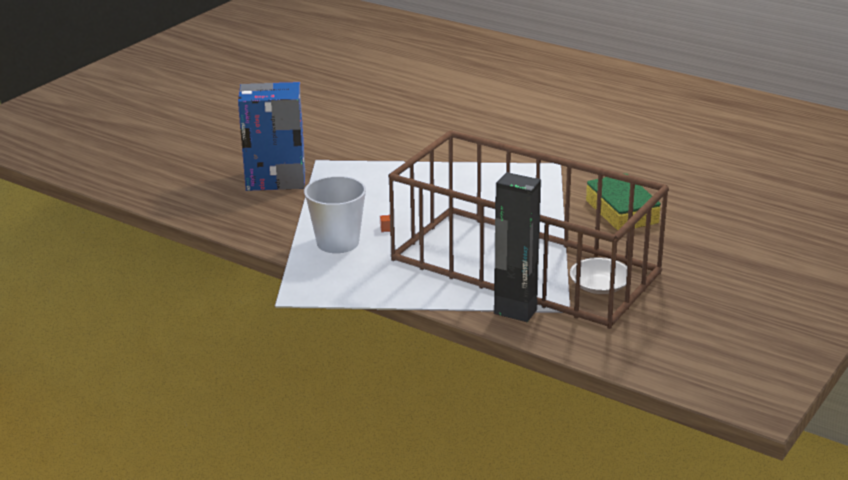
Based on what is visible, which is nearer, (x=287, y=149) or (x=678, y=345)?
(x=678, y=345)

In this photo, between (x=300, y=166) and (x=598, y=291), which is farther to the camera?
(x=300, y=166)

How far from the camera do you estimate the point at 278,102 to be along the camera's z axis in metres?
2.14

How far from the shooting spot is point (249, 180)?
2.21 metres

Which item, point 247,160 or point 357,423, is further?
point 357,423

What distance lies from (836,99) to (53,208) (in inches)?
82.85

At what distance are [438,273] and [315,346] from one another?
3.793 ft

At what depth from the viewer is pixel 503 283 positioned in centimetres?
185.4

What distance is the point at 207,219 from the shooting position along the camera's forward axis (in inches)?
84.05

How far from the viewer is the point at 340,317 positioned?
3.19m

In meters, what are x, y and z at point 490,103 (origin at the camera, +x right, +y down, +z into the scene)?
(0.120, -0.247, 2.497)

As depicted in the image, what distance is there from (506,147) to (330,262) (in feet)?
1.01

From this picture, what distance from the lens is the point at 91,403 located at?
2910mm

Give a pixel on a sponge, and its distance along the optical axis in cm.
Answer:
(620, 201), 209.3 cm

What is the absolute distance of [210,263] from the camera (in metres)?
3.40

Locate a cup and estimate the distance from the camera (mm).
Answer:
(336,212), 1988 mm

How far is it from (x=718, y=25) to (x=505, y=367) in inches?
35.39

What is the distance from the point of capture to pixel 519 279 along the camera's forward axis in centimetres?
183.9

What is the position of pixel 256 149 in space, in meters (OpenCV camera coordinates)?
(-0.264, -0.143, 2.179)
